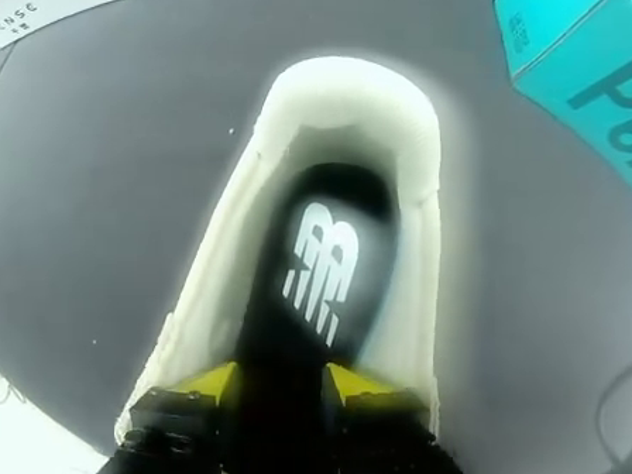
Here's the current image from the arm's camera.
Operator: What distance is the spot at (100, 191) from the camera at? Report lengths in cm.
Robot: 16.7 centimeters
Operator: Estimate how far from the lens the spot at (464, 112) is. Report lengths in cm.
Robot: 18.4 centimeters
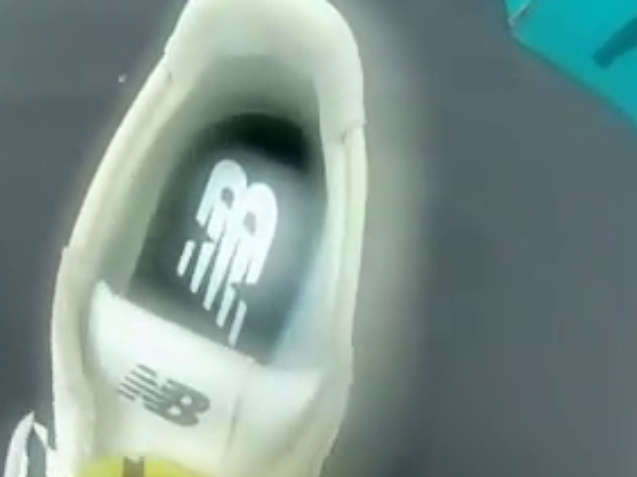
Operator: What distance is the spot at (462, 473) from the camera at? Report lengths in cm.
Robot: 21.8 centimeters
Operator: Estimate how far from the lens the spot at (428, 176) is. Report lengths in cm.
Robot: 23.4 centimeters
